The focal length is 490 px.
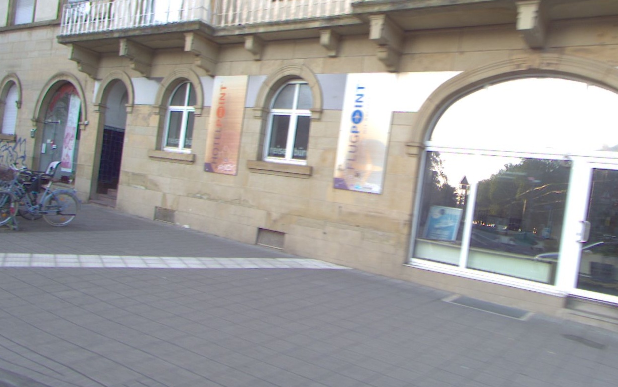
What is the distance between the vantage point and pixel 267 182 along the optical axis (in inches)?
429

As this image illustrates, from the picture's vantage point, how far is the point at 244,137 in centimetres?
1144

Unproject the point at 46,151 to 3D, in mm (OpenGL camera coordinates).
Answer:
(-8790, 1334, -17568)

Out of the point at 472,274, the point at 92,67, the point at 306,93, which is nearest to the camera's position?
the point at 472,274

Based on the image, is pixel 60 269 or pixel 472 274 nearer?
pixel 60 269

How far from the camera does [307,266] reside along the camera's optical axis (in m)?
9.10

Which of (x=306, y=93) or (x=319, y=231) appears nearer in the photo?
(x=319, y=231)

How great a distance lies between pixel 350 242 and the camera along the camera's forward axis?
31.0ft

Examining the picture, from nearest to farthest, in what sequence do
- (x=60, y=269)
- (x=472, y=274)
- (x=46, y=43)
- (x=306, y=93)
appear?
(x=60, y=269) < (x=472, y=274) < (x=306, y=93) < (x=46, y=43)

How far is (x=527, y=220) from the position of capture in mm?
12669

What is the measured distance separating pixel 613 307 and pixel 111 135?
1384cm

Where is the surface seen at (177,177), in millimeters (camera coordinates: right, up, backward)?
(-3255, 368, -12721)

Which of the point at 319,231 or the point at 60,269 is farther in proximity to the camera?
the point at 319,231

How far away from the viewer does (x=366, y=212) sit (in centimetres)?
929

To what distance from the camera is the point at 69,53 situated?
1475 cm

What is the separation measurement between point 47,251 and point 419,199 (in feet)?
20.3

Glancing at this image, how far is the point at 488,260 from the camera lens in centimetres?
822

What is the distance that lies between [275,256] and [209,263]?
5.34 feet

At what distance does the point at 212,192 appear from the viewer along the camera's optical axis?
12.0 meters

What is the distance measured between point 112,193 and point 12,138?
207 inches

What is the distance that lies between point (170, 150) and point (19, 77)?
844cm

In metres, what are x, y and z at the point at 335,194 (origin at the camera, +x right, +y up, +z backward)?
(0.55, -0.04, -9.77)

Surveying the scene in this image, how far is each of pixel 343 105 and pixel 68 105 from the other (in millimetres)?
12352
